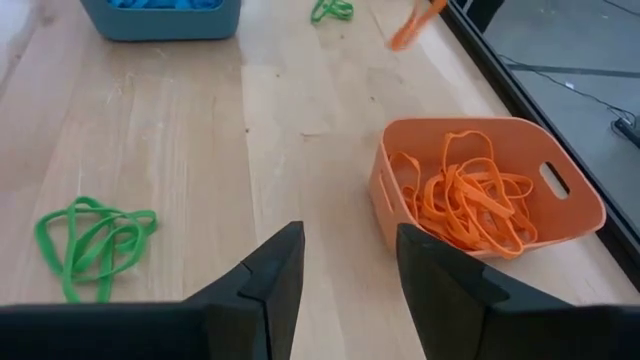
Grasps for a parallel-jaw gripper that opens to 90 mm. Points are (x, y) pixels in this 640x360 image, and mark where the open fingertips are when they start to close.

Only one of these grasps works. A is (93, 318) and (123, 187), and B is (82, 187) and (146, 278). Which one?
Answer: B

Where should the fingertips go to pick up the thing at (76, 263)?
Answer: [[45, 263], [164, 210]]

